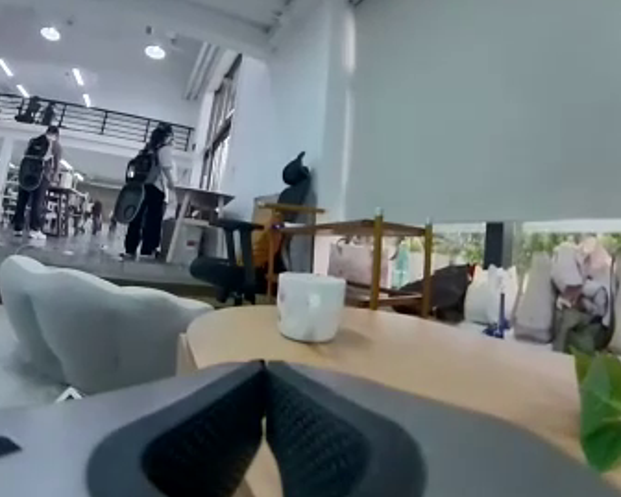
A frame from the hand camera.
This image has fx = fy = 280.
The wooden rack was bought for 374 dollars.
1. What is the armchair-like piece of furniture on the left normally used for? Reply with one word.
Sitting
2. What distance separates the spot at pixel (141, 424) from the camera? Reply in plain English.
Roughly 6 cm.
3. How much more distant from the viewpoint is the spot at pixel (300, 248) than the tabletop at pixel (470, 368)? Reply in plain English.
The gap is 140 cm.
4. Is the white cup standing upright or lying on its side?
The white cup is standing upright.
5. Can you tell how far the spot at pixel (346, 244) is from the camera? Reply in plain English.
Its depth is about 148 cm.
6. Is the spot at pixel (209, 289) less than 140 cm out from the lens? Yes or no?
No.
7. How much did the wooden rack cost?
374 dollars
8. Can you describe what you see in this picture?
Your gripper faces a light wooden table with a white cup on it, with a pale rounded seat to the left, an office chair and a wooden rack behind, bags by the window, and two people wearing backpacks in the background.
